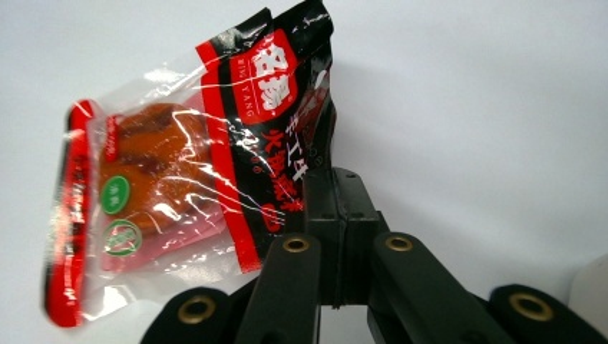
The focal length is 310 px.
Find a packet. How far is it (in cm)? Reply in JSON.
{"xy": [195, 146], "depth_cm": 12.8}
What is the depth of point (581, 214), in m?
0.134
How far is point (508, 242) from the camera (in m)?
0.132
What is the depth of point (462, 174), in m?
0.147
